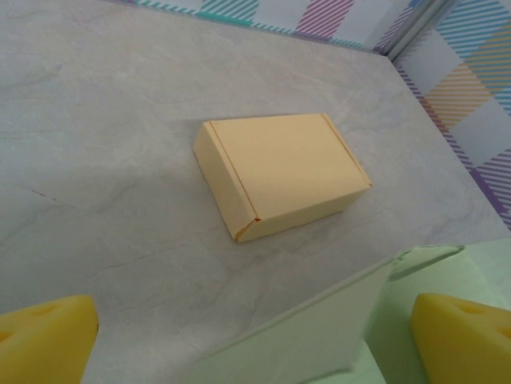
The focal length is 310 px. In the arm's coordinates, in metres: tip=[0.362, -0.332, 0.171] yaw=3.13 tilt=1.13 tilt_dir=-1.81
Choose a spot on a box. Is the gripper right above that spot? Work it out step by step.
Box: at (279, 172)
Going straight down, the gripper lands at: (156, 370)
Offset right in the image ≈ 0.073 m
Offset up in the image ≈ 0.151 m
Image right, in the arm's axes = (cos(yaw), sin(yaw)) = (cos(3.13), sin(3.13)) = (-1.000, 0.012)
Image up, in the arm's axes = (-sin(yaw), cos(yaw)) = (-0.012, -1.000)
Move = offset right × image right + offset up × image up = 0.073 × (-1.000, 0.012) + 0.151 × (-0.012, -1.000) = (-0.075, -0.150) m
New position = tip + move = (0.362, -0.332) + (-0.075, -0.150) = (0.287, -0.482) m
Distance to move = √((-0.075)² + (-0.150)²) = 0.168 m
Lined up (within 0.02 m)? 0.168 ≥ 0.02, so no
